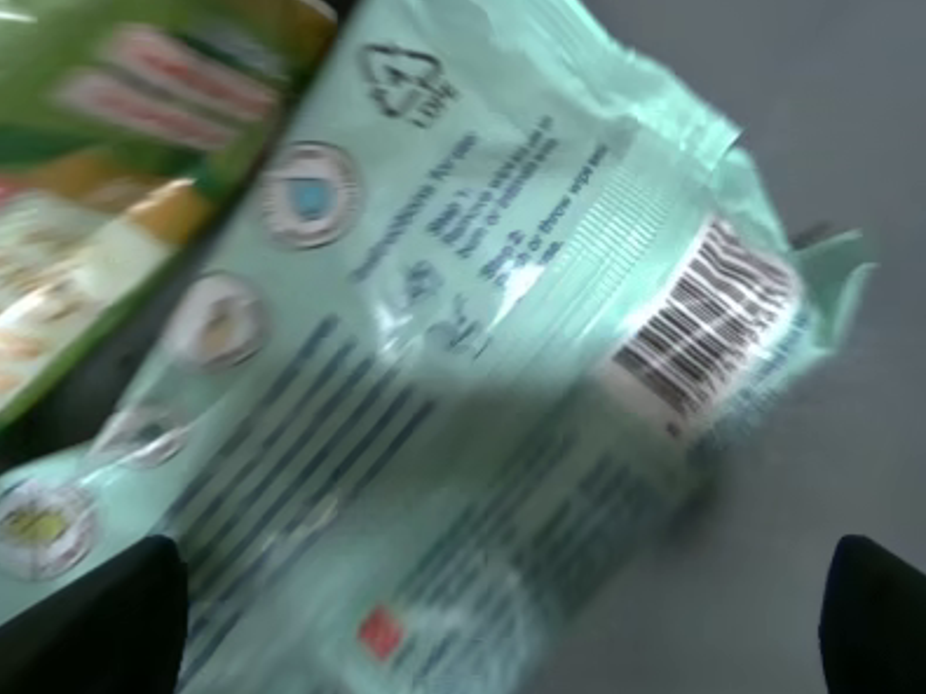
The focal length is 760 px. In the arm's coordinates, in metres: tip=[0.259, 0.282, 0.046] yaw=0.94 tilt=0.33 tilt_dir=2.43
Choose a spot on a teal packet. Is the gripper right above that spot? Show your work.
Teal packet: pixel (505, 310)
Going straight down, the gripper lands at: (481, 572)
Error right in the image ≈ 0.002 m
Error up in the image ≈ 0.034 m
Image right, in the arm's axes = (cos(yaw), sin(yaw)) = (cos(0.94), sin(0.94)) = (0.590, 0.808)
Image up, in the arm's axes = (-sin(yaw), cos(yaw)) = (-0.808, 0.590)
Move = error right × image right + error up × image up = 0.002 × (0.590, 0.808) + 0.034 × (-0.808, 0.590) = (-0.026, 0.022) m
Goal = tip + move = (0.259, 0.282) + (-0.026, 0.022) = (0.233, 0.304) m
Length of the move = √((-0.026)² + 0.022²) = 0.034 m
Lined up (within 0.02 m)? 0.034 ≥ 0.02, so no
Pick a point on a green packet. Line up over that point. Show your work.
Green packet: pixel (31, 50)
Going straight down, the gripper lands at: (481, 572)
Error right in the image ≈ -0.038 m
Error up in the image ≈ 0.059 m
Image right, in the arm's axes = (cos(yaw), sin(yaw)) = (cos(0.94), sin(0.94)) = (0.590, 0.808)
Image up, in the arm's axes = (-sin(yaw), cos(yaw)) = (-0.808, 0.590)
Move = error right × image right + error up × image up = -0.038 × (0.590, 0.808) + 0.059 × (-0.808, 0.590) = (-0.070, 0.004) m
Goal = tip + move = (0.259, 0.282) + (-0.070, 0.004) = (0.189, 0.286) m
Length of the move = √((-0.070)² + 0.004²) = 0.070 m
Lined up to begin with (within 0.02 m)? 0.070 ≥ 0.02, so no
